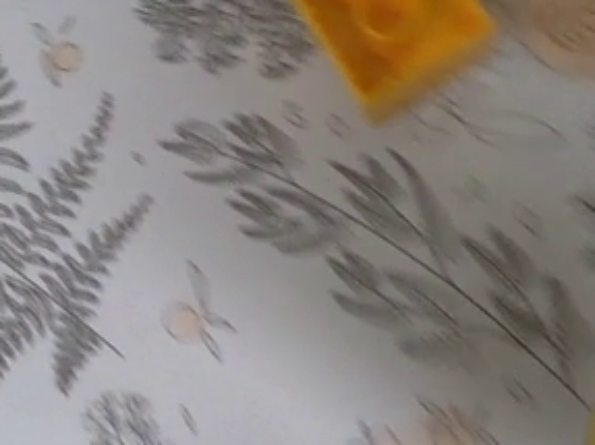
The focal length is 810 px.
> Based on this photo, what's the distance between the surface at x=13, y=100 and the surface at x=546, y=301?
[a] 1 inch [b] 3 inches [c] 5 inches
c
> Let me know the depth of the surface at x=206, y=174.
[a] 22 inches [b] 38 inches [c] 13 inches [d] 8 inches
d
> In the actual world, the surface at x=7, y=224 is how far from the surface at x=112, y=197? Roughly is fine.
1 inch
> Is the surface at x=104, y=330 less than 20 inches out from the lens?
[a] Yes [b] No
a
> Can you estimate how far the surface at x=104, y=330 is from the surface at x=146, y=5?
[a] 6 inches [b] 3 inches
b
> camera to the surface at x=7, y=224 distance pls
[a] 8 inches [b] 37 inches [c] 17 inches
a
> i need the depth for the surface at x=13, y=100
[a] 8 inches [b] 67 inches [c] 16 inches [d] 33 inches
a
